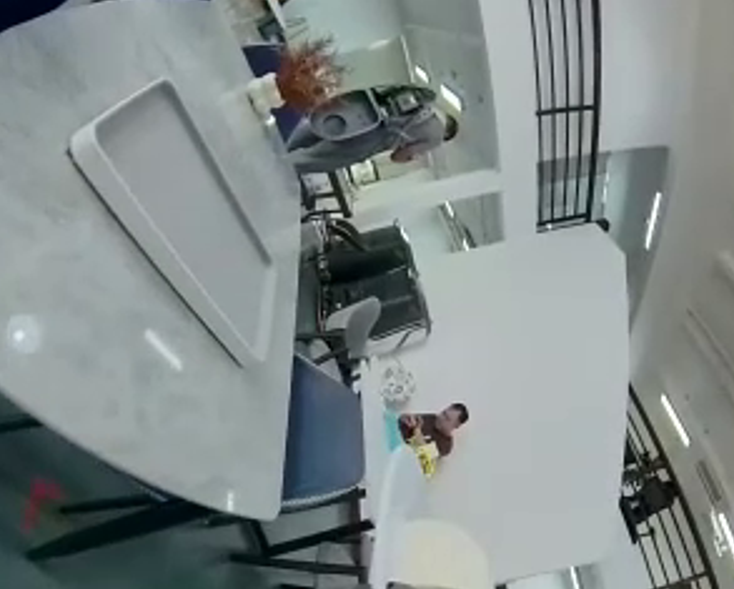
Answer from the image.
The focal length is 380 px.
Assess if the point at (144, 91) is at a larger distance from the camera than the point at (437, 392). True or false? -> False.
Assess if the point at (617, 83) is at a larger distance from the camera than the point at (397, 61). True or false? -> False.
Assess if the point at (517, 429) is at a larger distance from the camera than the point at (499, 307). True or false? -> False.
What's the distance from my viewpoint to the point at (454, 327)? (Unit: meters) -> 3.77
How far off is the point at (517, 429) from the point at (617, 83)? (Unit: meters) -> 4.03
